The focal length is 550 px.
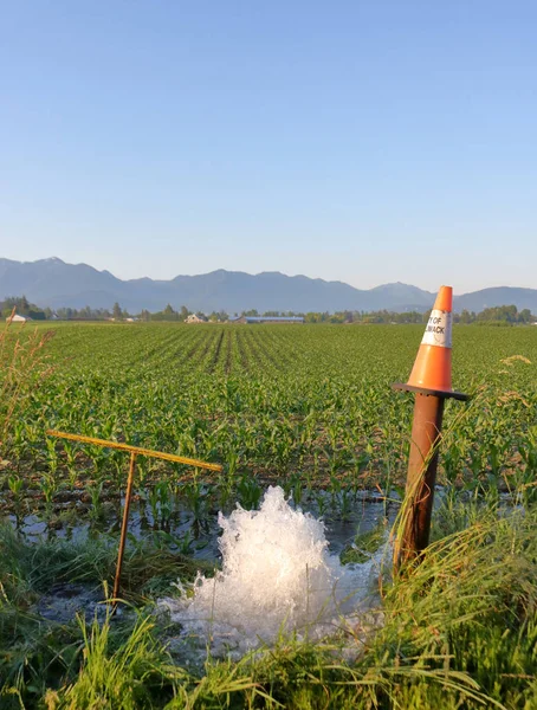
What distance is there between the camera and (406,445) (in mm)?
8797

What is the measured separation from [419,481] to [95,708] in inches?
83.1

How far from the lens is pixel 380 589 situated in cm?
326

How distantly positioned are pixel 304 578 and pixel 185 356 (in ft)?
95.0

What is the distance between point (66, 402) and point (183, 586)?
8.78m

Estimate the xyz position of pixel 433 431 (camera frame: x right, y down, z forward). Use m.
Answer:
(1.04, 0.48, 3.47)

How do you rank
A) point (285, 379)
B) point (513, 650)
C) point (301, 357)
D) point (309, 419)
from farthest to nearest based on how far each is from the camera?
point (301, 357), point (285, 379), point (309, 419), point (513, 650)

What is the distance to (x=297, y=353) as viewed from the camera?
37062 millimetres

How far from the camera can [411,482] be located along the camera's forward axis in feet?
11.4

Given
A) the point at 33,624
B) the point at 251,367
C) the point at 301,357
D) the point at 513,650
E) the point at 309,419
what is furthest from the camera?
the point at 301,357

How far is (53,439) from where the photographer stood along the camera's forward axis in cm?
798

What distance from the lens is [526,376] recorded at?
2288 centimetres

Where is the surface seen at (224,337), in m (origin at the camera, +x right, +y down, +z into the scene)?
(-4.31, -1.67, 53.66)

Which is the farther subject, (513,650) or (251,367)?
(251,367)

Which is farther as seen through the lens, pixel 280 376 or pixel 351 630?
pixel 280 376

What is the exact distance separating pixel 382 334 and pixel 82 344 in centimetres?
3616

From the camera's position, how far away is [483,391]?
3.64 metres

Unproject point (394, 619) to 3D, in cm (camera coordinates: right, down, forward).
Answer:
(71, 148, 310)

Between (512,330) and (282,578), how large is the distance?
255 ft

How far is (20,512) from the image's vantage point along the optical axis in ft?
22.2

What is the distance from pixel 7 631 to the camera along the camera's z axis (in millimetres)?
3422

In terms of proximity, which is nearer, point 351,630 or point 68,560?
point 351,630

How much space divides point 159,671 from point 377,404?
36.3ft
